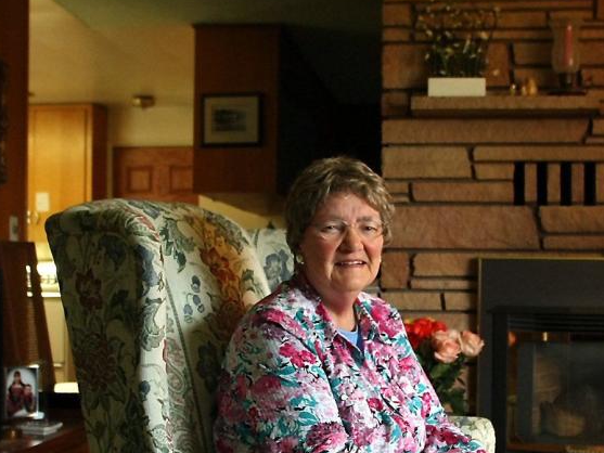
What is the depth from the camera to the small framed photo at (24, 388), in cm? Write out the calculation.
Edges: (24, 365), (24, 420)
Real span across the view ~ 19.2 cm
Span in the image = 420 - 365 = 55 px
Focal length ~ 900 px
Distance from the camera = focal length * real span / span in the image = 900 * 19.2 / 55 = 314.2 cm
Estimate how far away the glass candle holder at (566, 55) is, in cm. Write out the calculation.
Edges: (562, 18), (567, 92)
Real span across the view ~ 25.2 cm
Span in the image = sqrt((567 - 562)**2 + (92 - 18)**2) = 74 px
Distance from the camera = focal length * real span / span in the image = 900 * 25.2 / 74 = 306.5 cm
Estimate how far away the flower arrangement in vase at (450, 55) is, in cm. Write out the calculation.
Edges: (455, 2), (455, 98)
Real span across the view ~ 33.8 cm
Span in the image = 98 - 2 = 96 px
Distance from the camera = focal length * real span / span in the image = 900 * 33.8 / 96 = 316.9 cm
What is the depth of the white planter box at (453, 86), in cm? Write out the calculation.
Edges: (426, 87), (486, 87)
Real span across the view ~ 20.8 cm
Span in the image = 486 - 426 = 60 px
Distance from the camera = focal length * real span / span in the image = 900 * 20.8 / 60 = 312.0 cm
